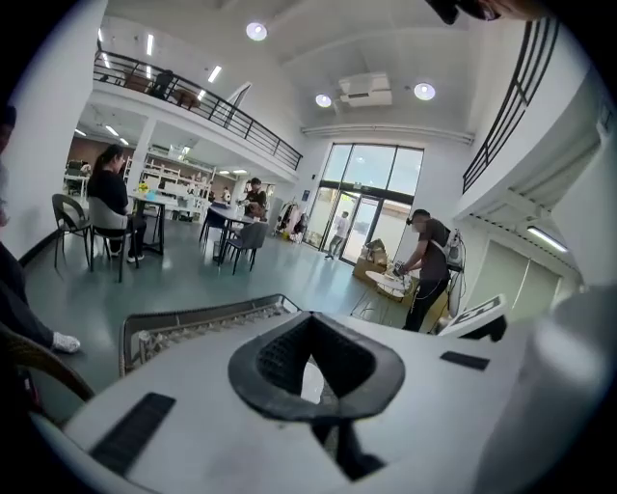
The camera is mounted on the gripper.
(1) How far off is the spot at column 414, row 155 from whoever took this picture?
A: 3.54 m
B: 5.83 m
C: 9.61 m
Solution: A
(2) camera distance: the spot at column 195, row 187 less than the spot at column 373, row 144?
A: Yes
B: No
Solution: A
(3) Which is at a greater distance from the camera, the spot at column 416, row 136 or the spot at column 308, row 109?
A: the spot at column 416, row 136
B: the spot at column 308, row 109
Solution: B
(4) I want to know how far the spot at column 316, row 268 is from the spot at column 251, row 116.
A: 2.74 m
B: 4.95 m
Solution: B
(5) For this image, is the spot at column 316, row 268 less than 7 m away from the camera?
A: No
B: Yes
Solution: B
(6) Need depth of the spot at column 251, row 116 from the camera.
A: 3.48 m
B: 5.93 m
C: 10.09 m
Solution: A
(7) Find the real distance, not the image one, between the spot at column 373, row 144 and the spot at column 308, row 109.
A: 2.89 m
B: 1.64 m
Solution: A
